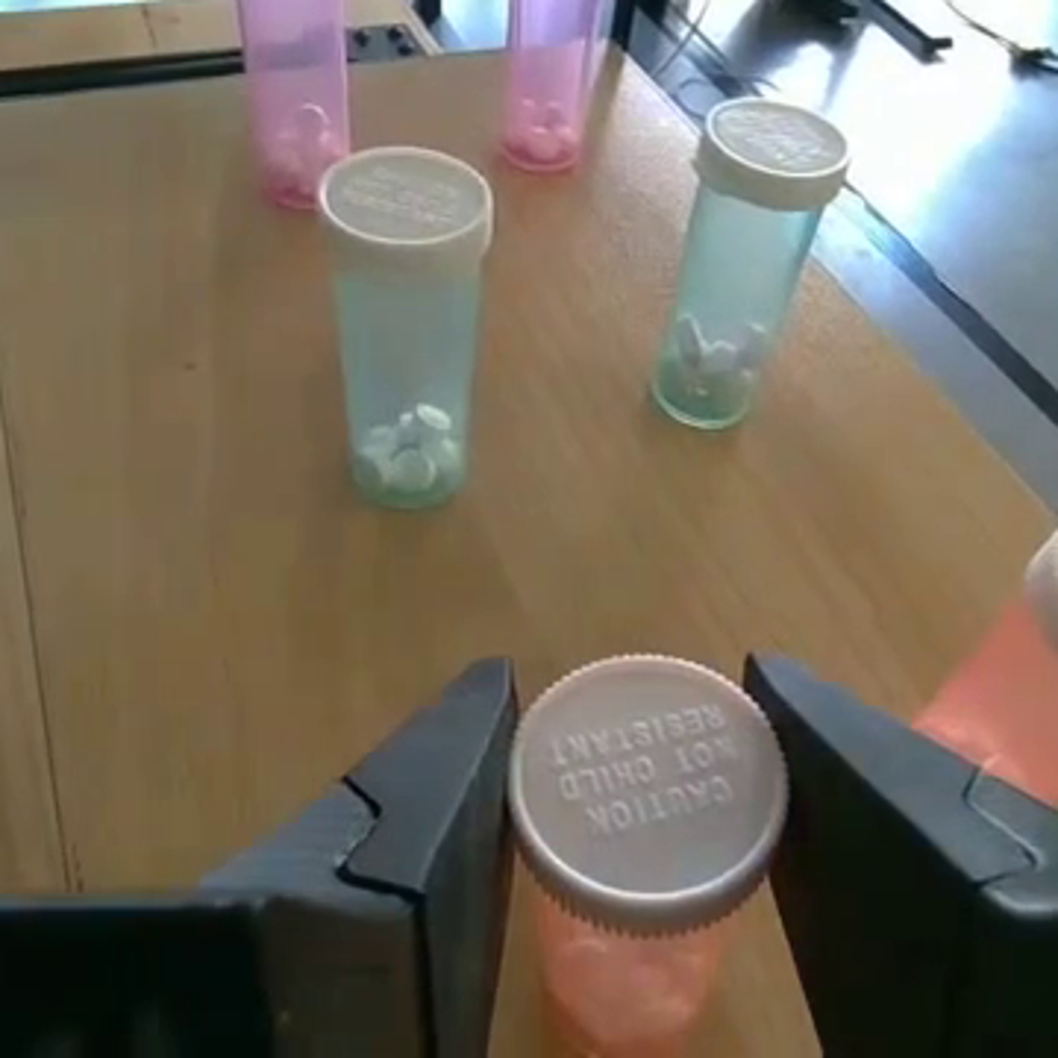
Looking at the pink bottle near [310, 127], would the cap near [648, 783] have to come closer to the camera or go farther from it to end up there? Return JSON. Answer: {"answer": "farther"}
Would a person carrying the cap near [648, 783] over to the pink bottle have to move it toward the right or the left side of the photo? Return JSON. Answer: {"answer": "left"}
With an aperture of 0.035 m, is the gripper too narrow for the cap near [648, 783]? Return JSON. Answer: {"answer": false}
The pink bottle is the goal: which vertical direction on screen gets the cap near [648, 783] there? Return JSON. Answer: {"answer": "up"}
